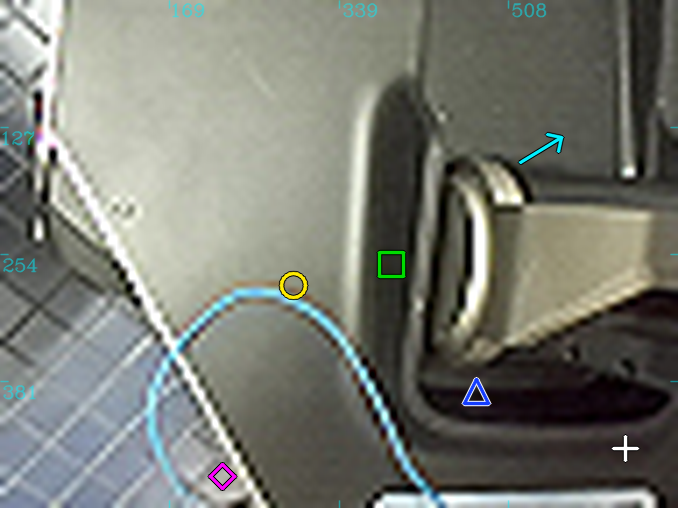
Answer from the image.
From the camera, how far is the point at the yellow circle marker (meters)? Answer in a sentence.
The camera is separated from the point at the yellow circle marker by 0.398 m.
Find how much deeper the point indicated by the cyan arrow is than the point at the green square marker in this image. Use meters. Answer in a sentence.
The camera's distance to the point indicated by the cyan arrow is greater than its distance to the point at the green square marker by 0.087 m.
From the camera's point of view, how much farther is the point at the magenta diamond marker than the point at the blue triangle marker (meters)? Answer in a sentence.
Subtracting the depth of the point at the blue triangle marker from that of the point at the magenta diamond marker gives 0.270 m.
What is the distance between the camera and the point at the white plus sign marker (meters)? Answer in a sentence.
The estimated depth of the point at the white plus sign marker from the camera is 0.453 m.
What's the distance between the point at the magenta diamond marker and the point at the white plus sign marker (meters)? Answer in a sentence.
The Euclidean distance from the point at the magenta diamond marker to the point at the white plus sign marker measures 0.462 m.
